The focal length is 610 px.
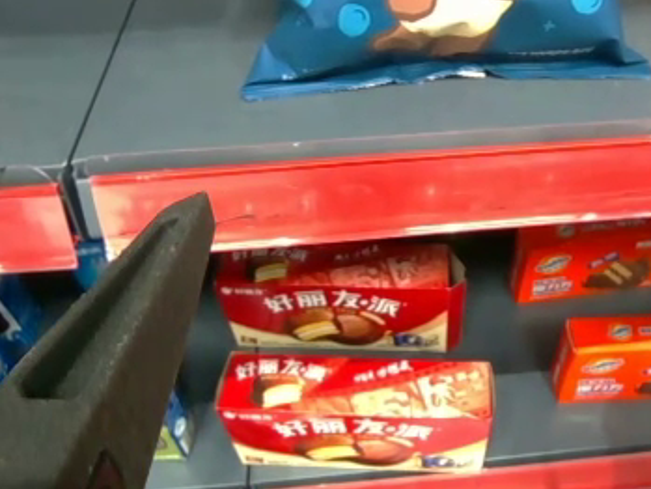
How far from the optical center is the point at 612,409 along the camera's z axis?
56.8 centimetres

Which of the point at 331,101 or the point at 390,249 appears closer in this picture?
the point at 331,101

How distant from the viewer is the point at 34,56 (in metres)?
0.341

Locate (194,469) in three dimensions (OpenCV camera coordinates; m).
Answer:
(-0.119, 0.209, 0.590)

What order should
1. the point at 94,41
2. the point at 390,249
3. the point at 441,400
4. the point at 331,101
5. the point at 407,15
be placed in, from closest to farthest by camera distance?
the point at 407,15 < the point at 331,101 < the point at 94,41 < the point at 441,400 < the point at 390,249

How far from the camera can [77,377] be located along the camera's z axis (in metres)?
0.082

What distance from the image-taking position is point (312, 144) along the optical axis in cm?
26.9

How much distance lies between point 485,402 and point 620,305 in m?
0.263

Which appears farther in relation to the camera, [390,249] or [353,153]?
[390,249]

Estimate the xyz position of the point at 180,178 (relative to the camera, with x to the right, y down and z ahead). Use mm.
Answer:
(-61, -29, 271)

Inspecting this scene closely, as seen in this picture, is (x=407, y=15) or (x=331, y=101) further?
(x=331, y=101)

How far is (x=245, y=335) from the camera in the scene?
0.651 m

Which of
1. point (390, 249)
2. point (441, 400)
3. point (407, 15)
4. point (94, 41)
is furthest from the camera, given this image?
point (390, 249)

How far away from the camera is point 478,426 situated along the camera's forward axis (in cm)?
49.1

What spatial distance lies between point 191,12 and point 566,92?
213 mm

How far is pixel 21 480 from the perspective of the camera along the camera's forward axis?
69 millimetres

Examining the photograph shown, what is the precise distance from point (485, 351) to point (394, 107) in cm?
41.2

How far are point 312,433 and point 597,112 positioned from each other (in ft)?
1.198

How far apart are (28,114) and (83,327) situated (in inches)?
10.10

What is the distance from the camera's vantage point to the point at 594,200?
0.265 metres

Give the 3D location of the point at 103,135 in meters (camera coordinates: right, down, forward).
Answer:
(-0.099, -0.050, 0.291)

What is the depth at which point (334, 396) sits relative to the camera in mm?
501

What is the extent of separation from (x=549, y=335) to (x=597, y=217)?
1.286ft
